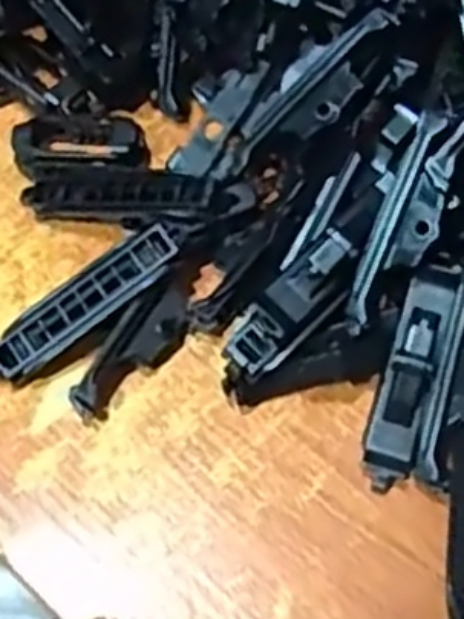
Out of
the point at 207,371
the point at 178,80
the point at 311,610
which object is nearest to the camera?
the point at 311,610

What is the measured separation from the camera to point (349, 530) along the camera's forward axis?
34.9cm

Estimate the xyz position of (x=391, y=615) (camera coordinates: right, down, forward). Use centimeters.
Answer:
(5.2, 9.9, 33.7)

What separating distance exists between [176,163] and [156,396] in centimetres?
8.7

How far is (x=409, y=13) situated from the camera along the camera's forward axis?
36.2cm

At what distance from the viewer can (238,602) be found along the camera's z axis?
339 millimetres

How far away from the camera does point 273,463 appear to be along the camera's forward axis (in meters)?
0.36

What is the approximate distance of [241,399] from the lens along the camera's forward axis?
36.1cm

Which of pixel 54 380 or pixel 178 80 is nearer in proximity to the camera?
pixel 54 380

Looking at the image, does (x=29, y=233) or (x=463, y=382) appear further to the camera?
(x=29, y=233)

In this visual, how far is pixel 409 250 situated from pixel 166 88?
0.413ft

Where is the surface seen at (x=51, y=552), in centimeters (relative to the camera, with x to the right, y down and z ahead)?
(-5.9, 7.9, 34.6)

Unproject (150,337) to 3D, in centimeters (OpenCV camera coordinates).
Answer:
(-2.9, 1.0, 36.6)

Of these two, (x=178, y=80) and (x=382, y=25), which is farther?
(x=178, y=80)

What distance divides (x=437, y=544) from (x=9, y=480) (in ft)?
0.48

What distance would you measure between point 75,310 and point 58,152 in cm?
7.6

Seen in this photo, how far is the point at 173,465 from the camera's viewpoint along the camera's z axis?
0.36 meters

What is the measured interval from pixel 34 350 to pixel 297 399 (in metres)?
0.10

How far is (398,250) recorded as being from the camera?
0.34 m

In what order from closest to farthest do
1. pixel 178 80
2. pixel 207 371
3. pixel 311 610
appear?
pixel 311 610 < pixel 207 371 < pixel 178 80

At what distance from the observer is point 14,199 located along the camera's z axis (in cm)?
39.8

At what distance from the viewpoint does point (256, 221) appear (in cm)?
37.9

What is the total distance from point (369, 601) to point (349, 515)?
28 mm
